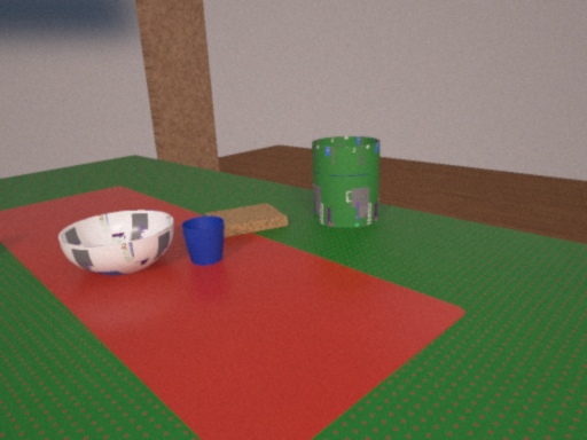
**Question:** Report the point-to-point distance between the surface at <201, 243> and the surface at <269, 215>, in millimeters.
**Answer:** About 144 mm

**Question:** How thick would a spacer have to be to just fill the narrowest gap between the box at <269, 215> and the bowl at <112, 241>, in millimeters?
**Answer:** About 63 mm

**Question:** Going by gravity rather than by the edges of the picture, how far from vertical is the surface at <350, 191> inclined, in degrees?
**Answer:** About 0°

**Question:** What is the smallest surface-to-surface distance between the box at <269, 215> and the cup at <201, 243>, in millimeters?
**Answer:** About 43 mm

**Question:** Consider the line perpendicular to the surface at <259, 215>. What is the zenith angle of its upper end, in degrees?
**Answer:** About 2°

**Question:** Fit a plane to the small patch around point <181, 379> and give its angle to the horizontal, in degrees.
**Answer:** About 0°

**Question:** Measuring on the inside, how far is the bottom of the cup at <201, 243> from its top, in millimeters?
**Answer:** About 36 mm

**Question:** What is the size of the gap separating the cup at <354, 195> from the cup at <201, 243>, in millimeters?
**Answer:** About 149 mm

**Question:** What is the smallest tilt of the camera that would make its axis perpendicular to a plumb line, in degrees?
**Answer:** About 19°

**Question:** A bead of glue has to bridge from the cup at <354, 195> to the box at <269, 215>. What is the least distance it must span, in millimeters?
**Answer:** About 43 mm

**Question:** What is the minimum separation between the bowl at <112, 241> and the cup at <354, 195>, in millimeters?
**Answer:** About 193 mm

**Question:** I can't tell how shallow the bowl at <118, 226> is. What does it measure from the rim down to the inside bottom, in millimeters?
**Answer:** About 39 mm

